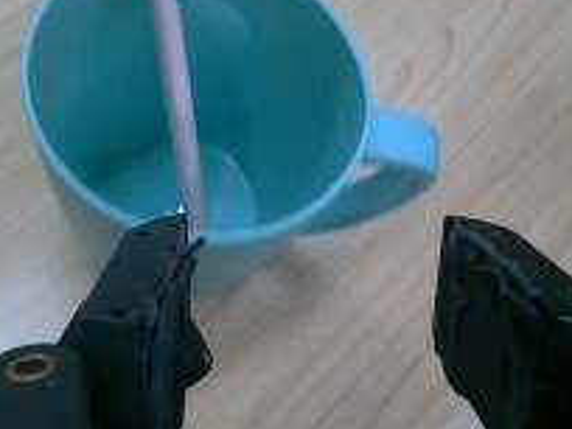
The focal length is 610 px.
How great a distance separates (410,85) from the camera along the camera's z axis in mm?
300

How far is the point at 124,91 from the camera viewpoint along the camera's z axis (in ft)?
0.701

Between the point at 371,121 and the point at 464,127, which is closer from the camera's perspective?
the point at 371,121

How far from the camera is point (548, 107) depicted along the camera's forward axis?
32.2cm

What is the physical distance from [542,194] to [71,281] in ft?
0.724

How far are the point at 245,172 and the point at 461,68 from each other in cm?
13.3

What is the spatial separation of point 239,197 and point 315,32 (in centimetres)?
9.0

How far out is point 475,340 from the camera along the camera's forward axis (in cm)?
9.3

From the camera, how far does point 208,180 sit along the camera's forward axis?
0.821ft

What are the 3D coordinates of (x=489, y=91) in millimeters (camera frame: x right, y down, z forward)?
(101, -61, 314)

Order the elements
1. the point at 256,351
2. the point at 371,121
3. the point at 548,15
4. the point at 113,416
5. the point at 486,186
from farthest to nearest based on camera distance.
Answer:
1. the point at 548,15
2. the point at 486,186
3. the point at 256,351
4. the point at 371,121
5. the point at 113,416

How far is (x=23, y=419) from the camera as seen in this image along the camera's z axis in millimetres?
61

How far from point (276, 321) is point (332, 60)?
0.106 m

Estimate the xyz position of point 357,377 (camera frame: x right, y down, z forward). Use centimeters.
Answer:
(2.8, 6.5, 24.0)

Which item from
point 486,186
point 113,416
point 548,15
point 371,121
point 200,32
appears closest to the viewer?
point 113,416

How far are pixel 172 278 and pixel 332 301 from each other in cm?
16.8

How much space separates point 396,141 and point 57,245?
13.3cm

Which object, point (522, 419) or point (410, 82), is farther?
point (410, 82)

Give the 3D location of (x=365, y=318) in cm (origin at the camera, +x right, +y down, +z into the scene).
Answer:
(3.3, 4.3, 25.0)

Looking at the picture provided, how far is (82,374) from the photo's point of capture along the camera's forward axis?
2.71 inches

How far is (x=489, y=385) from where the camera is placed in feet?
0.291

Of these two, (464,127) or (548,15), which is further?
(548,15)

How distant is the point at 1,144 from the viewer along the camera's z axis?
235 mm
